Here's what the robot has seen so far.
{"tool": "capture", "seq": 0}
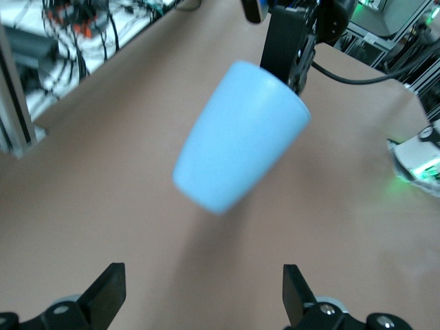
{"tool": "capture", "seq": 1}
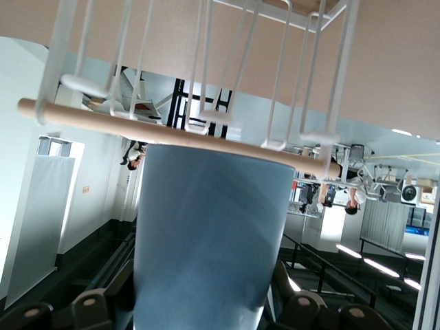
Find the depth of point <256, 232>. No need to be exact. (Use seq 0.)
The depth is 0.54 m.
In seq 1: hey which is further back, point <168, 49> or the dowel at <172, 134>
Point <168, 49> lies farther out.
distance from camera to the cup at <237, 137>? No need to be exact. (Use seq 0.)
It's 0.21 m away.
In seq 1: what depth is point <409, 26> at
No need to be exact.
It's roughly 0.28 m from the lens.
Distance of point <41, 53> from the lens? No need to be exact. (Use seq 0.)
0.57 m, roughly.
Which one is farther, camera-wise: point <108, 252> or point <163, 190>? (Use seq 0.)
I think point <163, 190>.
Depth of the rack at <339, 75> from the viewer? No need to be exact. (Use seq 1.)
The depth is 0.20 m.
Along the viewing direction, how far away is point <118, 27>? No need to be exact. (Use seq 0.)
0.80 m.
